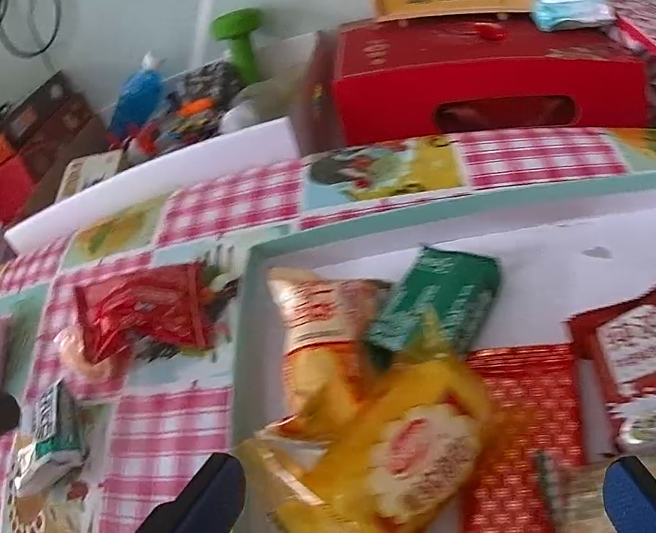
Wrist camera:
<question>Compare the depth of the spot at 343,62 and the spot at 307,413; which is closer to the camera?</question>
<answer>the spot at 307,413</answer>
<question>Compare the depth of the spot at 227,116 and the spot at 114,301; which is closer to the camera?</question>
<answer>the spot at 114,301</answer>
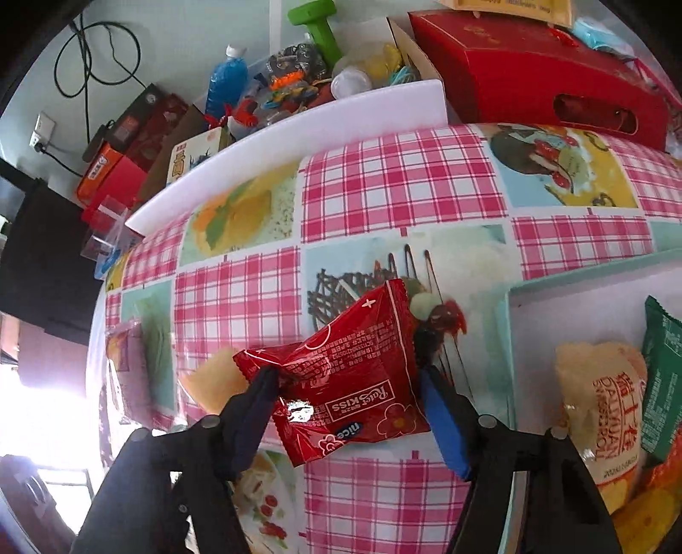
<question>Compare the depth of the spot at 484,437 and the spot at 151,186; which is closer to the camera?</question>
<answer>the spot at 484,437</answer>
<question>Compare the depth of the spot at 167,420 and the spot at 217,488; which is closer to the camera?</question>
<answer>the spot at 217,488</answer>
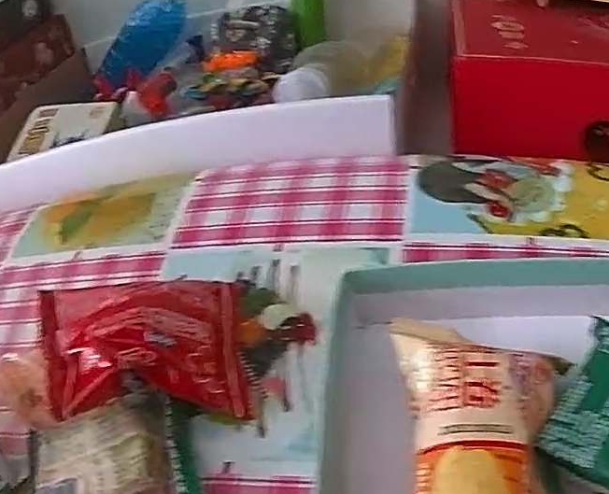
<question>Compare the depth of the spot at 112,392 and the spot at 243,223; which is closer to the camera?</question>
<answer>the spot at 112,392</answer>
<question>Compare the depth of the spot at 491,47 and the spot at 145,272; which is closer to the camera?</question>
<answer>the spot at 145,272</answer>
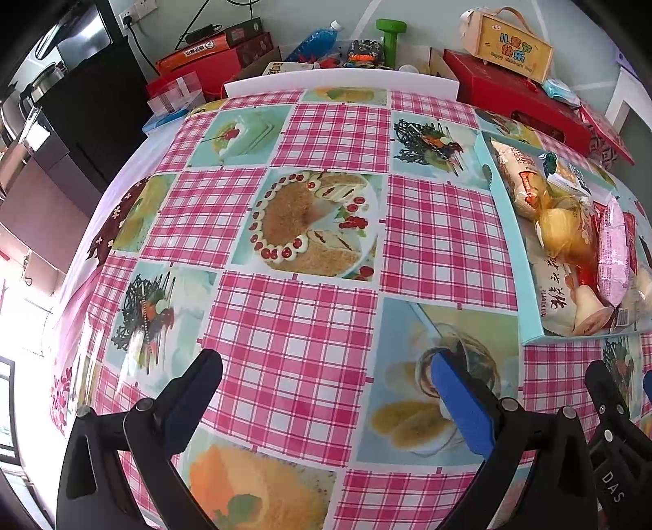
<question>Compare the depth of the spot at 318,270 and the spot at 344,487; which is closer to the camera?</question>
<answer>the spot at 344,487</answer>
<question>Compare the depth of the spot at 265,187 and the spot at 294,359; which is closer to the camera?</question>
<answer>the spot at 294,359</answer>
